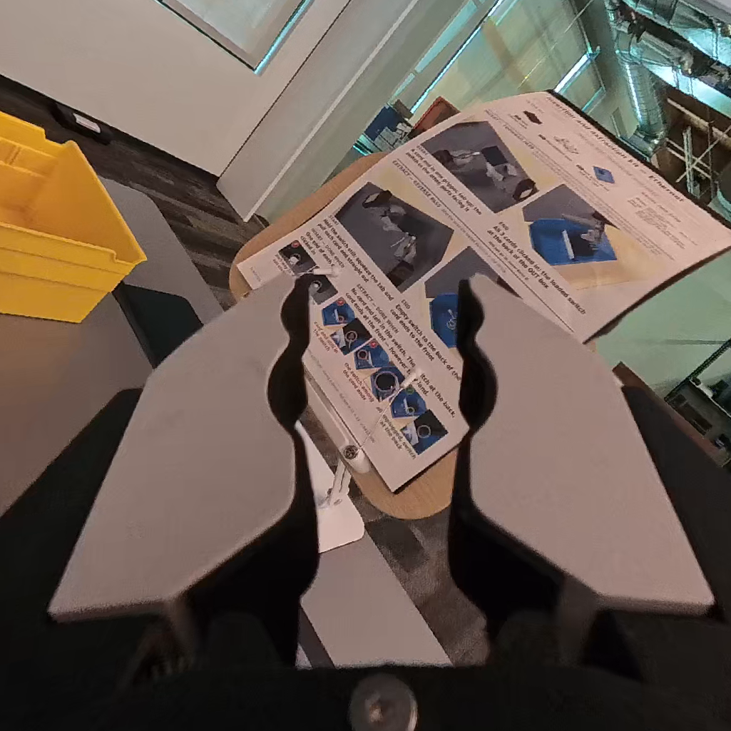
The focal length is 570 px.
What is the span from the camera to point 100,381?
0.561 meters

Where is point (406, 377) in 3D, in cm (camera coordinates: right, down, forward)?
(3.6, 0.8, 51.0)

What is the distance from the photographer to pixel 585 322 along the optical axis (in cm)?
48.0

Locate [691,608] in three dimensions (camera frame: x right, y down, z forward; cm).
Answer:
(3.5, 2.6, 6.4)

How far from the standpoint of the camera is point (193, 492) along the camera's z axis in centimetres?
7.8

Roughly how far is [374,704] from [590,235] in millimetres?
525

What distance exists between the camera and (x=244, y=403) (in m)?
0.092

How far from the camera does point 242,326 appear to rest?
0.109 m

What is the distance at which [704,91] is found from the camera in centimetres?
389.5

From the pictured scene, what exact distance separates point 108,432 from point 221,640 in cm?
3.9

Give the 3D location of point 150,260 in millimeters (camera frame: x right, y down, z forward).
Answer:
(-296, -149, 794)

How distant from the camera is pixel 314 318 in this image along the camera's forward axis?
1.809ft

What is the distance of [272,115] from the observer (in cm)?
358.3

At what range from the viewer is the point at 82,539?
0.073m
